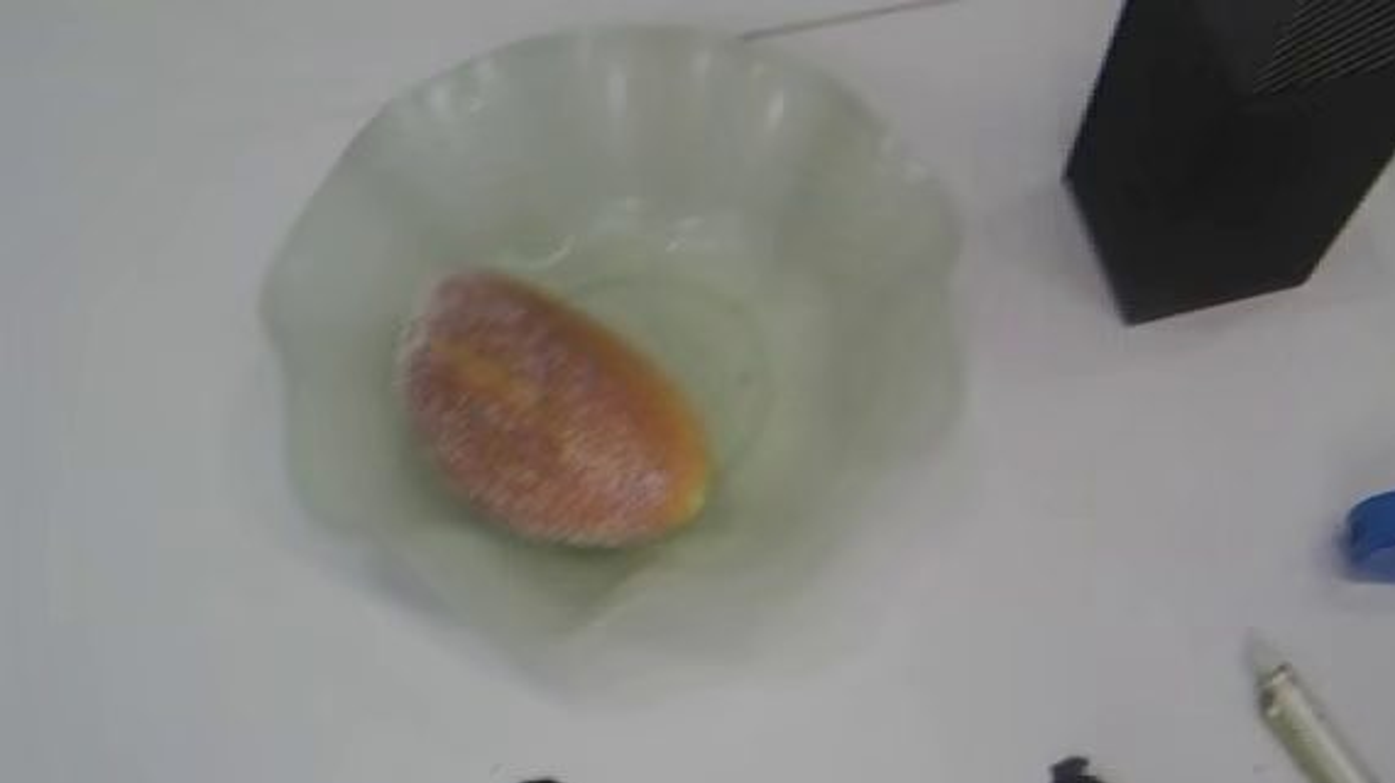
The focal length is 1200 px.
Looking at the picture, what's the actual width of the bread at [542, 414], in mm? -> 67 mm
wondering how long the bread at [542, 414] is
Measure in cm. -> 10.6 cm
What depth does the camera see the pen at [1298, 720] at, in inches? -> 14.4 in
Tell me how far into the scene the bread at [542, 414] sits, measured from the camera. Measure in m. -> 0.352 m
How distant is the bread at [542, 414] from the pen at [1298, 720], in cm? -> 24.4 cm
